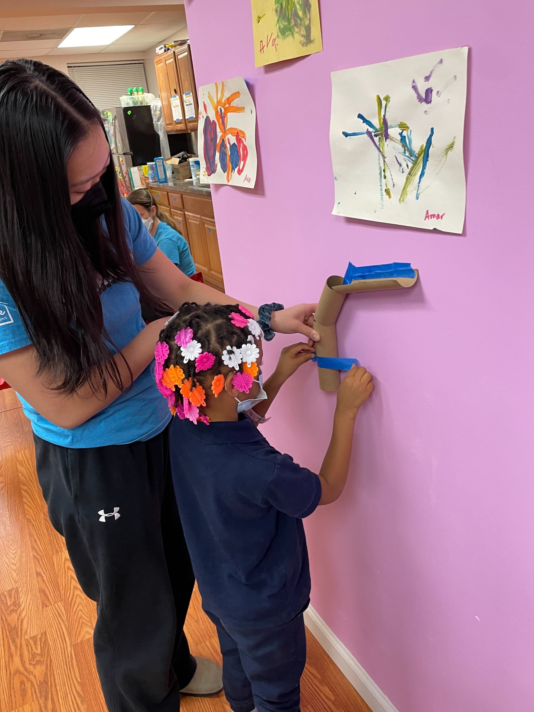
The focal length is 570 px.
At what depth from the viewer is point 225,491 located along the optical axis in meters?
0.96

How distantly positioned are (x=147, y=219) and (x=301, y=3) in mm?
1853

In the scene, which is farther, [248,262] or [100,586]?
[248,262]

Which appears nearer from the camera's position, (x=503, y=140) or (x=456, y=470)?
(x=503, y=140)

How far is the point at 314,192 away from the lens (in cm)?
102

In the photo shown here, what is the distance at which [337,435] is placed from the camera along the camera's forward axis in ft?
3.48

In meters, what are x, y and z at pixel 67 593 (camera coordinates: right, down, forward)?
(-0.66, 0.78, 1.89)

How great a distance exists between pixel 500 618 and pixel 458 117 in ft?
2.39

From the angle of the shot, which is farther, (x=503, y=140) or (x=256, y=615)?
(x=256, y=615)

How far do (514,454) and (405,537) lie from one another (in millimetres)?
358

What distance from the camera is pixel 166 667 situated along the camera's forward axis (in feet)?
3.93

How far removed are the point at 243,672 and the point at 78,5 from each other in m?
5.22

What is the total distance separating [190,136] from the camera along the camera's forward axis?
6.03m

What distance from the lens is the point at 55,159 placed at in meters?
0.79

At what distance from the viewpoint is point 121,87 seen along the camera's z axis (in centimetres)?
866

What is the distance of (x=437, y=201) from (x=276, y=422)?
0.80 metres

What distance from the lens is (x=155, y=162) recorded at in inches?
209

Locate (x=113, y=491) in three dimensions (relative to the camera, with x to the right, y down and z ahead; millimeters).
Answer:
(-281, 248, 1047)

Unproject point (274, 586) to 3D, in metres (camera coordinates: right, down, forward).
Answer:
(0.01, 0.42, 1.03)

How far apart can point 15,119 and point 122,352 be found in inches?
15.1

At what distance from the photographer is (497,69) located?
2.07ft

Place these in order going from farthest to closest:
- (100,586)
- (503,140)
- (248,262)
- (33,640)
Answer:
1. (33,640)
2. (248,262)
3. (100,586)
4. (503,140)

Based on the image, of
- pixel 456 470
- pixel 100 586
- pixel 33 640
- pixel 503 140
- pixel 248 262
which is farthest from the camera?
pixel 33 640
